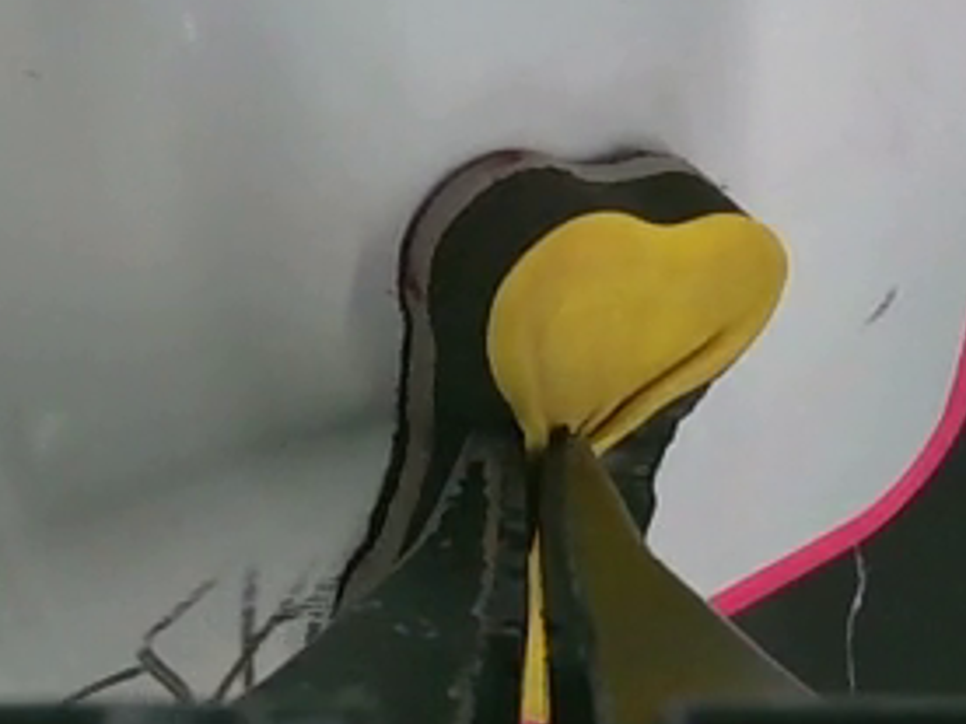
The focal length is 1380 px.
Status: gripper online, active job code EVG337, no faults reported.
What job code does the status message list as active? The active job code is EVG337.
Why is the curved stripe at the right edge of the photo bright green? It isn't green; it's pink.
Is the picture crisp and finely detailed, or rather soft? The picture is rather soft and slightly blurry, with little fine detail.
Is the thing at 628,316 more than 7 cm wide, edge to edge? No.
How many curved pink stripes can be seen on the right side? Just one.
